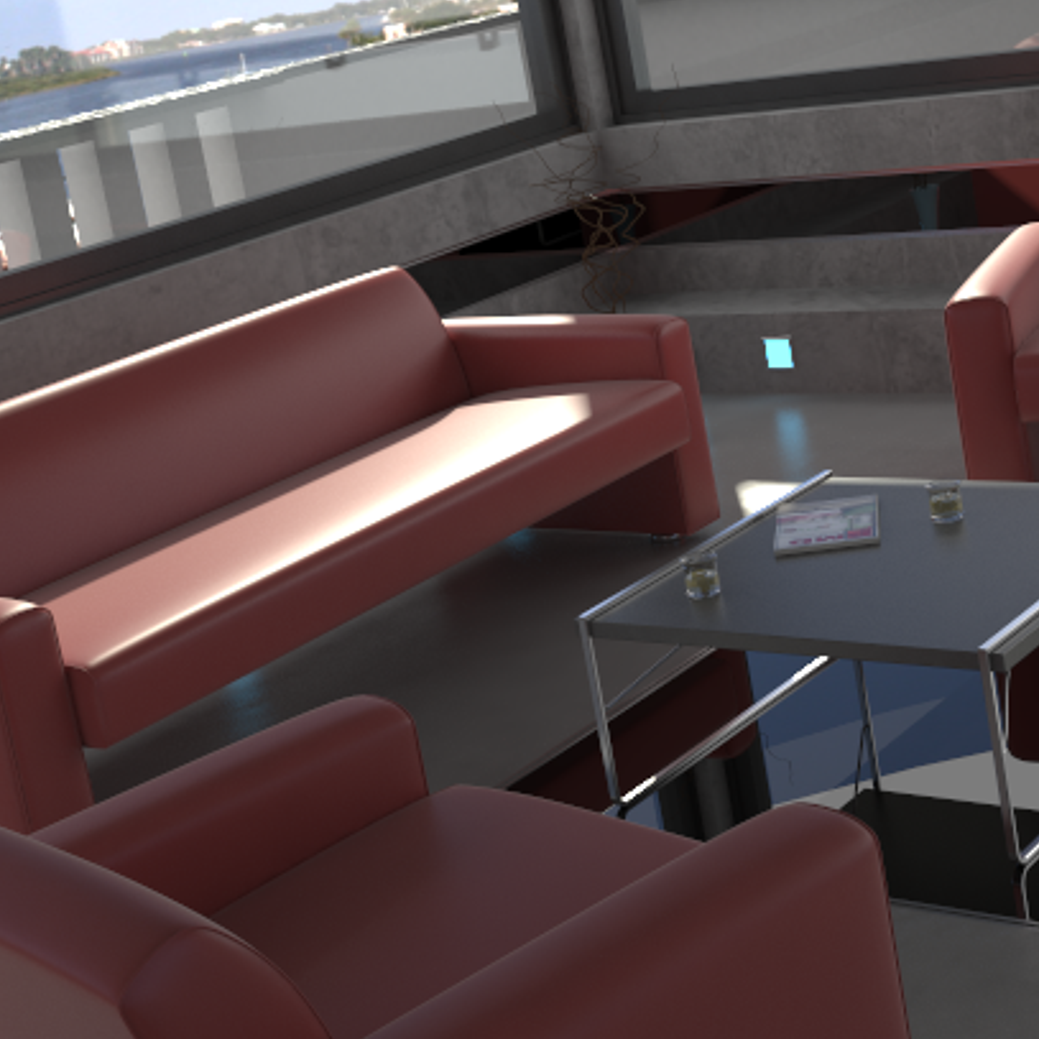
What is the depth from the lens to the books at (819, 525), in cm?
507.0
